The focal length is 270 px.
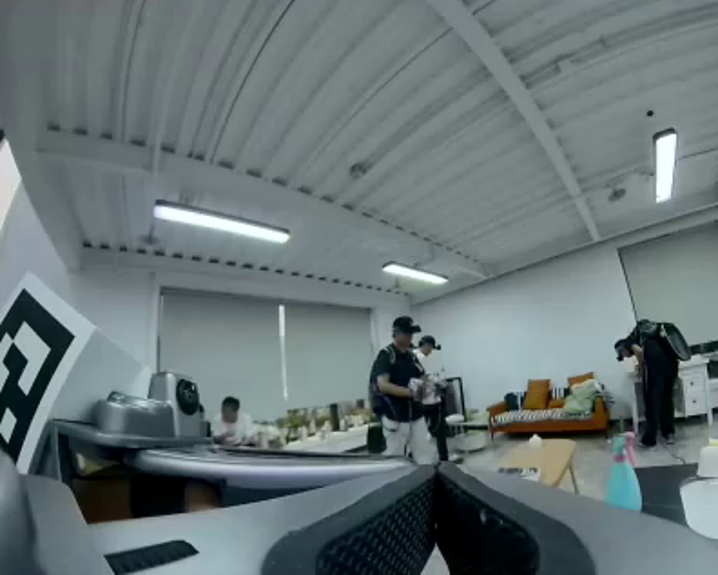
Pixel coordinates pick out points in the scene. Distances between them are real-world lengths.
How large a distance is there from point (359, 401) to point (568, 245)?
4.15 m

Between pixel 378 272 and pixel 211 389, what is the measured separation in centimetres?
293.1

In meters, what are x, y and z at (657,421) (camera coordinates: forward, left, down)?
(1.347, -2.654, 1.154)

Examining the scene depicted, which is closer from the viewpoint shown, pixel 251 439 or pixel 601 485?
pixel 601 485

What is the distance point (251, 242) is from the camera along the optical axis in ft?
11.07

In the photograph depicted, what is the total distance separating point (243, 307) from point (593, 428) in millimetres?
4978

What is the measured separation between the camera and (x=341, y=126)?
6.139 feet

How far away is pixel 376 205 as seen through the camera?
110.60 inches

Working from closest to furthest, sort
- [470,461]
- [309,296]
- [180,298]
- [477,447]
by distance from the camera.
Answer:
[470,461] → [477,447] → [180,298] → [309,296]

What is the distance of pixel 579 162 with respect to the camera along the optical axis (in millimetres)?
1940

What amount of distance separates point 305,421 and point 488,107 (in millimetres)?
4291

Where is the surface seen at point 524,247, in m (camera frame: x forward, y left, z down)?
(3.628, -2.427, -0.678)

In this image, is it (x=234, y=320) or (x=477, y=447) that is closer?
(x=477, y=447)

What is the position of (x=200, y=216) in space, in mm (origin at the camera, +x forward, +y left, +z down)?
(2285, 1337, -607)

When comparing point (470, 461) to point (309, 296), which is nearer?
point (470, 461)

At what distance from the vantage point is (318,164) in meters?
2.26

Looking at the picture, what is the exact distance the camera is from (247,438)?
289.0 centimetres

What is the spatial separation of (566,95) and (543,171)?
0.87 m

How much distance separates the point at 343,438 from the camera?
388.0cm

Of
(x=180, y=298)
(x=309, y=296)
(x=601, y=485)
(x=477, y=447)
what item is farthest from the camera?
(x=309, y=296)

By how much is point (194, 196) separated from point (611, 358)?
5.14 m

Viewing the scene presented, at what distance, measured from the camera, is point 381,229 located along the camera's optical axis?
9.957ft

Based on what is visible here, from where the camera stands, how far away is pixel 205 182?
2180 millimetres
